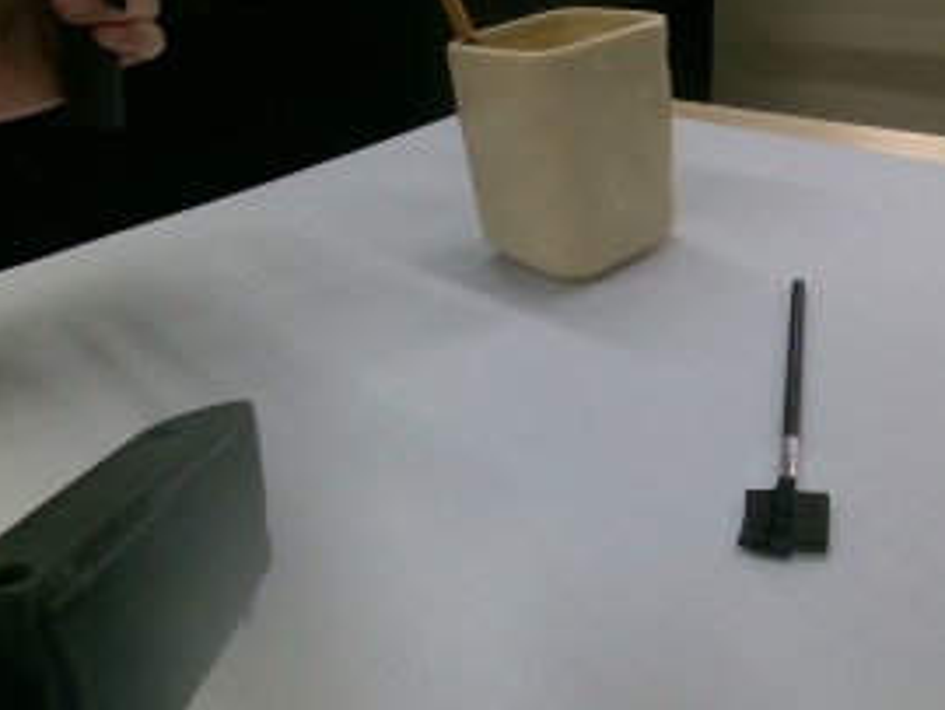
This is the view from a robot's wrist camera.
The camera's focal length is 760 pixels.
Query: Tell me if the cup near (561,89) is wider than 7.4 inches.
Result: no
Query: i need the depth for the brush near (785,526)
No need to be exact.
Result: around 9 inches
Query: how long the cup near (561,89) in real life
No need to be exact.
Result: around 5 inches
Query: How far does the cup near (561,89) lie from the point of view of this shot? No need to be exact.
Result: around 12 inches
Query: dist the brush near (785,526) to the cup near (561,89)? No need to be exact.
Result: around 8 inches
